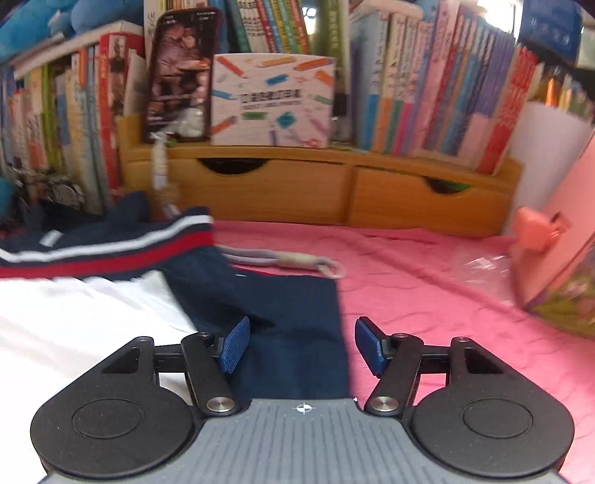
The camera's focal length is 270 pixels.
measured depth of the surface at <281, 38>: 250 millimetres
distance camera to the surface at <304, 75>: 226 millimetres
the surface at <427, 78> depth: 247 millimetres
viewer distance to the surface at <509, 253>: 267 millimetres
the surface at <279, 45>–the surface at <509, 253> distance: 361 millimetres
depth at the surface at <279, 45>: 252 millimetres
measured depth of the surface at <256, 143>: 256 millimetres
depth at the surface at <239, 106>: 239 millimetres
